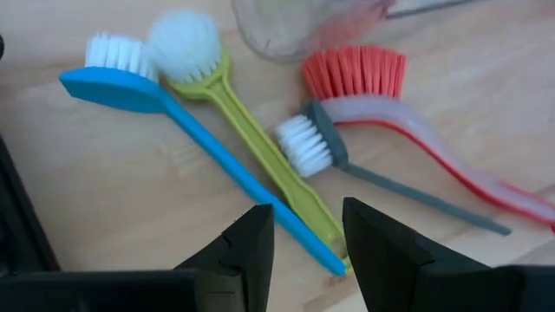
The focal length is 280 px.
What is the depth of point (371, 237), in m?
0.078
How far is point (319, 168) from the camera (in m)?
0.166
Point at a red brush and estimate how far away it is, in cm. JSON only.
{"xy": [349, 72], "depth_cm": 17.1}
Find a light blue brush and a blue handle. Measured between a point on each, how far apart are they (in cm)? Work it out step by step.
Light blue brush: at (114, 82), depth ≈ 13.9 cm
Blue handle: at (286, 217), depth ≈ 17.6 cm
Offset in the image plane ≈ 11.5 cm
Depth offset = 17.6 − 13.9 = 3.7 cm
Distance = √(offset in the image plane² + depth offset²) = √(11.5² + 3.7²) = 12.1 cm
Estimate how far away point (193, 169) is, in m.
0.179
